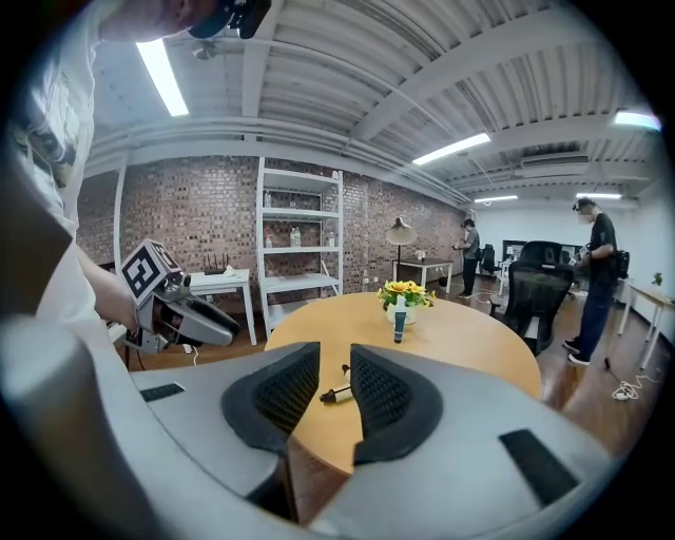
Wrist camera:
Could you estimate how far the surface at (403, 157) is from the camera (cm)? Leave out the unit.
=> 290.1
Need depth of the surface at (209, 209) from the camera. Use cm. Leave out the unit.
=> 178.1
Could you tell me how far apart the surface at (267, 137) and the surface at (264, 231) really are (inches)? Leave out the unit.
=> 57.6
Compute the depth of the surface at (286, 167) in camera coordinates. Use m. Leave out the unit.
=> 2.168
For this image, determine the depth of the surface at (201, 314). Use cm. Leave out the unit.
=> 21.8
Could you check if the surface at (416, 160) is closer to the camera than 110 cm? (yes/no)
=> no
